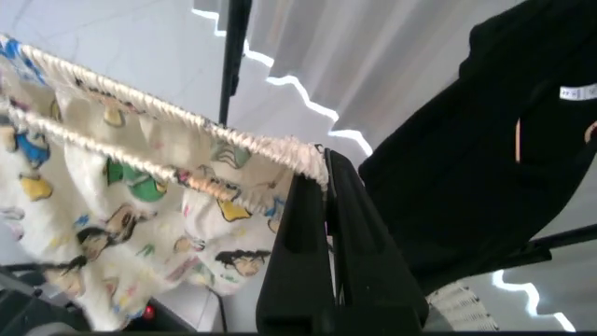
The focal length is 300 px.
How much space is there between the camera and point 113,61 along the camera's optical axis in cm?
130.7

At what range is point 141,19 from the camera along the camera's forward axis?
1443 millimetres

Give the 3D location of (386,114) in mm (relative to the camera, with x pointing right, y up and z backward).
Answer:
(384, 230, -1290)

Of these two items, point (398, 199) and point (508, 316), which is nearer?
point (398, 199)

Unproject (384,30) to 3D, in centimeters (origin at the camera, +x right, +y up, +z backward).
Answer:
(31.2, 48.8, -106.5)

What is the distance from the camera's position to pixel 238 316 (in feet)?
3.295

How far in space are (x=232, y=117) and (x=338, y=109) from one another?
0.487 m

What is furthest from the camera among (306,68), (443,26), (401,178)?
(306,68)

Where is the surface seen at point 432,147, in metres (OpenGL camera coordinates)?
(0.214, 0.032, -0.475)

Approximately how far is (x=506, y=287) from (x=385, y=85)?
104.8 centimetres

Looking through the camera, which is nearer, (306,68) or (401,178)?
(401,178)

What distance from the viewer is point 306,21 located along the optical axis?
4.098 feet

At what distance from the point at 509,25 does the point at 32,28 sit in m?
1.713

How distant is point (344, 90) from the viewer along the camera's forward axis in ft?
4.444

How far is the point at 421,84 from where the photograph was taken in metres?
1.106

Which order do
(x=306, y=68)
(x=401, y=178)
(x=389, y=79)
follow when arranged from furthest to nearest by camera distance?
(x=306, y=68), (x=389, y=79), (x=401, y=178)

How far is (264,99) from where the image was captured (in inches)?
56.14

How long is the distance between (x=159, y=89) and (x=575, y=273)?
6.100 feet

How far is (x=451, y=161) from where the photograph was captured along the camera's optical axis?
451 millimetres

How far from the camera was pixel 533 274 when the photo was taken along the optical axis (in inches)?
51.85

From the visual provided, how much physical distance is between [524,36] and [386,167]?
294 millimetres

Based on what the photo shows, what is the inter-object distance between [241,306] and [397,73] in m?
1.010

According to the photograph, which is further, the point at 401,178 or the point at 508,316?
the point at 508,316
